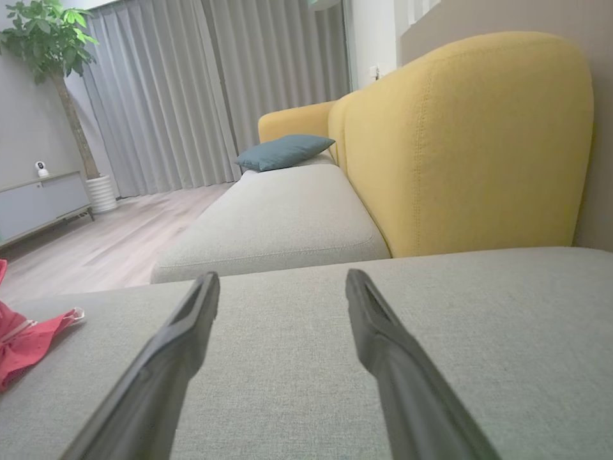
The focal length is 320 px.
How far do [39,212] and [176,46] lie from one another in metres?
2.287

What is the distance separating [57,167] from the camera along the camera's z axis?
299.0 cm

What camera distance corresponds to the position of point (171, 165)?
3864 mm

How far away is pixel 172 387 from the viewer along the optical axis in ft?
0.223

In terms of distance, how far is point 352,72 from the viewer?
3.341 metres

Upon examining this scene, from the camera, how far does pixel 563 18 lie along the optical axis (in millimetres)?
617

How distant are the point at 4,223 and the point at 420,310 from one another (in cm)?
278.7

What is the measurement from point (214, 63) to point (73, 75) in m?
1.579

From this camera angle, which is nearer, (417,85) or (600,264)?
(600,264)

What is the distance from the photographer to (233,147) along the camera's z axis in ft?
12.439

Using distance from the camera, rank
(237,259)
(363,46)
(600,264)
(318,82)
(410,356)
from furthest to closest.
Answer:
(318,82), (363,46), (237,259), (600,264), (410,356)

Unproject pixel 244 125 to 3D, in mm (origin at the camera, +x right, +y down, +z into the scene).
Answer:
(-727, -1219, 3748)

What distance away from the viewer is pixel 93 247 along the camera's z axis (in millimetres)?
2093

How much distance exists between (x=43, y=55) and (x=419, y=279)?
3.799 m

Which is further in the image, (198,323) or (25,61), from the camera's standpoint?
(25,61)

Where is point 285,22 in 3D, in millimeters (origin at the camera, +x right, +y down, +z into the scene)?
(-223, -2153, 3418)

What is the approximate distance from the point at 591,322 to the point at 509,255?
183 millimetres

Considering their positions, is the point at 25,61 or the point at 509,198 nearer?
the point at 509,198

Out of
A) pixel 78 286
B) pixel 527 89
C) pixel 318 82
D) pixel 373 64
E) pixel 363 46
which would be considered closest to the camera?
pixel 527 89

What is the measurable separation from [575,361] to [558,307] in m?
0.084

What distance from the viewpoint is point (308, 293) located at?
40.9 centimetres

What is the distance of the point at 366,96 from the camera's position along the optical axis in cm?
106.6

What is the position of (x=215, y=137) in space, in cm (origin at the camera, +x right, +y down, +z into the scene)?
(-108.3, -109.9, 375.3)
